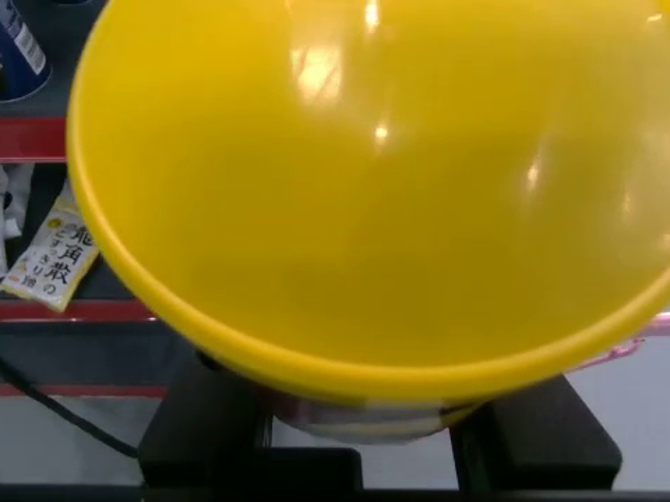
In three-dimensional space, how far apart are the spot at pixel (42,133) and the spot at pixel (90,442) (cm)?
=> The distance of the spot at pixel (42,133) from the spot at pixel (90,442) is about 93.6 centimeters.
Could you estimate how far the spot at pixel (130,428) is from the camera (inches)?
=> The depth of the spot at pixel (130,428) is 42.9 inches.
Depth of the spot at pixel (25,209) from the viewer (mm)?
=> The estimated depth of the spot at pixel (25,209) from the camera is 805 millimeters.
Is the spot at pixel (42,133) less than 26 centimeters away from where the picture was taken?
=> No
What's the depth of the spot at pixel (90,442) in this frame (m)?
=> The spot at pixel (90,442) appears at a camera distance of 1.057 meters.
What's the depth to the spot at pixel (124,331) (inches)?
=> Seen from the camera, the spot at pixel (124,331) lies at a depth of 42.6 inches.
